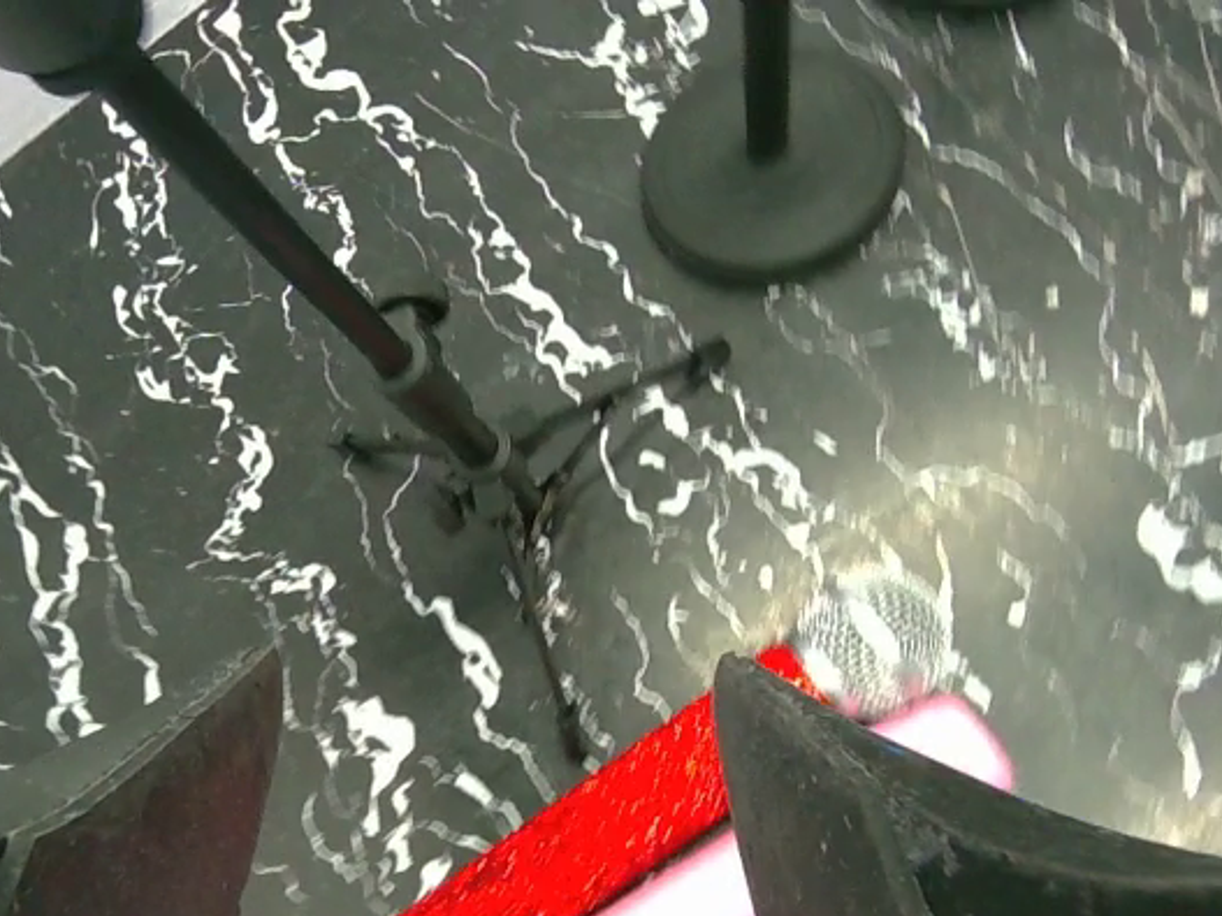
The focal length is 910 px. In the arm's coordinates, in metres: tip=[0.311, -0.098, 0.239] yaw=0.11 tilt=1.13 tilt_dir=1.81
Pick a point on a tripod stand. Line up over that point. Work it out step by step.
Tripod stand: at (77, 47)
Spot straight below the gripper: (645, 735)
Offset right in the picture ≈ -0.052 m
Offset up in the picture ≈ 0.091 m
Picture right, in the arm's axes = (cos(yaw), sin(yaw)) = (cos(0.11), sin(0.11)) = (0.994, 0.110)
Picture up, in the arm's axes = (-sin(yaw), cos(yaw)) = (-0.110, 0.994)
Move = offset right × picture right + offset up × picture up = -0.052 × (0.994, 0.110) + 0.091 × (-0.110, 0.994) = (-0.062, 0.085) m
Target = tip + move = (0.311, -0.098) + (-0.062, 0.085) = (0.249, -0.013) m
Length of the move = √((-0.062)² + 0.085²) = 0.105 m
Lined up before the move (within 0.02 m)? 0.105 ≥ 0.02, so no
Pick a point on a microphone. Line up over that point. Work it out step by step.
Microphone: at (866, 650)
Spot straight below the gripper: (645, 735)
Offset right in the picture ≈ 0.076 m
Offset up in the picture ≈ 0.026 m
Picture right, in the arm's axes = (cos(yaw), sin(yaw)) = (cos(0.11), sin(0.11)) = (0.994, 0.110)
Picture up, in the arm's axes = (-sin(yaw), cos(yaw)) = (-0.110, 0.994)
Move = offset right × picture right + offset up × picture up = 0.076 × (0.994, 0.110) + 0.026 × (-0.110, 0.994) = (0.073, 0.034) m
Target = tip + move = (0.311, -0.098) + (0.073, 0.034) = (0.384, -0.064) m
Length of the move = √(0.073² + 0.034²) = 0.081 m
Lined up before the move (within 0.02 m)? 0.081 ≥ 0.02, so no
